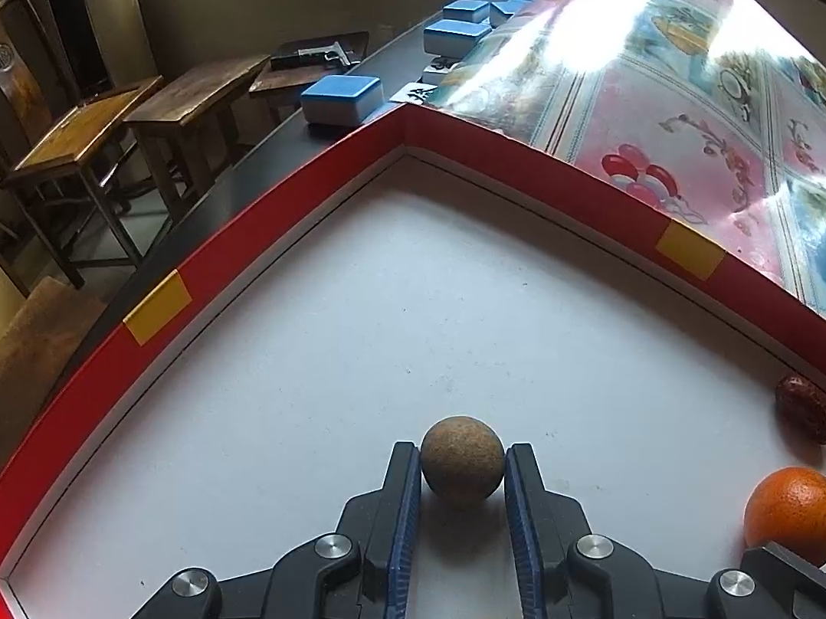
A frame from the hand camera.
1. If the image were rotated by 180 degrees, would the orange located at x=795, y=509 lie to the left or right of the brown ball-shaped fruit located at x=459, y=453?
left
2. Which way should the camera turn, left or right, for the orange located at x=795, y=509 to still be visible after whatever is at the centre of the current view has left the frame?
right
